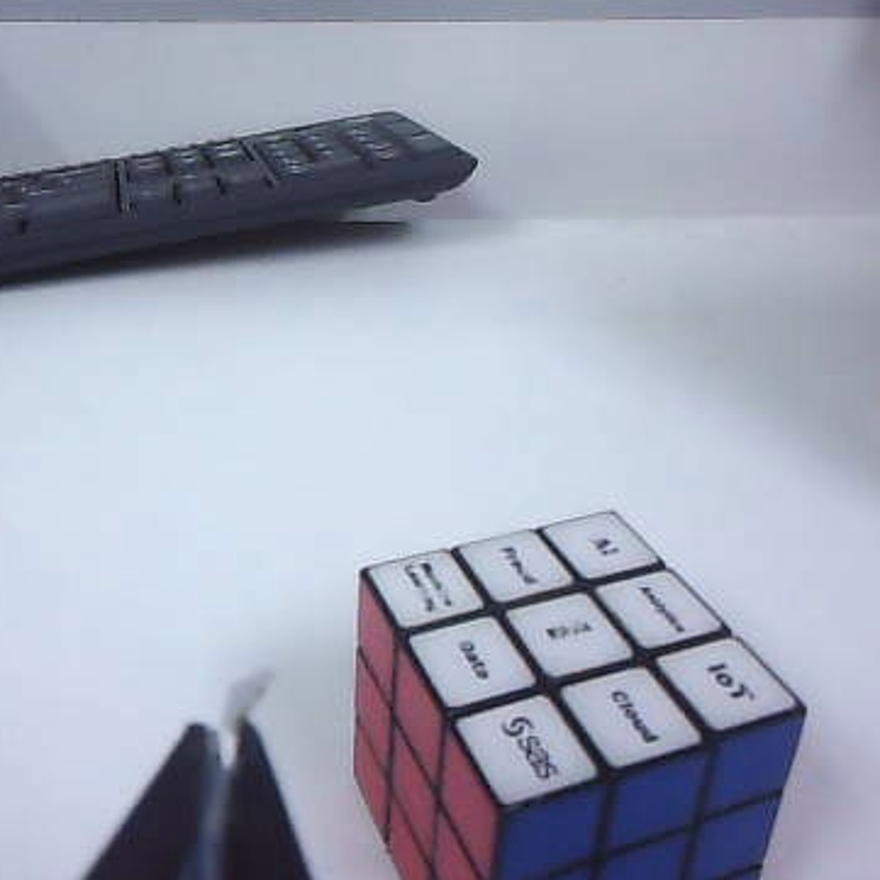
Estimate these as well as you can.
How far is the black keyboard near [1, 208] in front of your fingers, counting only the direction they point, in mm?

about 374 mm

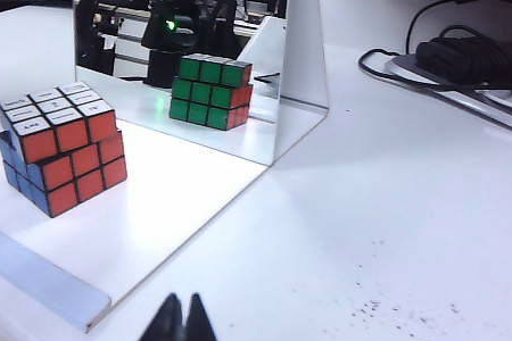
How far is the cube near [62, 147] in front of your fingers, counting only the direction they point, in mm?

about 178 mm

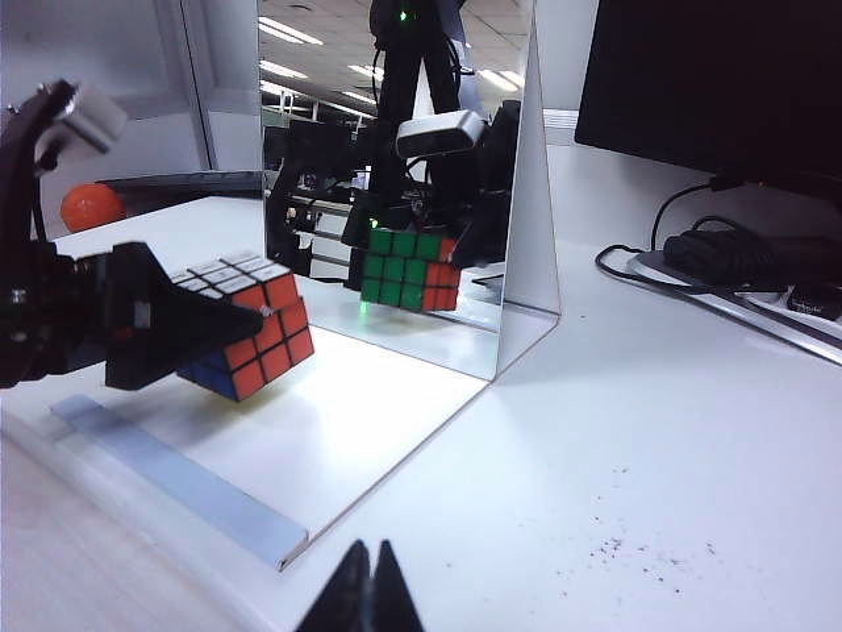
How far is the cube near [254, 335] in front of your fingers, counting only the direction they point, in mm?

about 181 mm

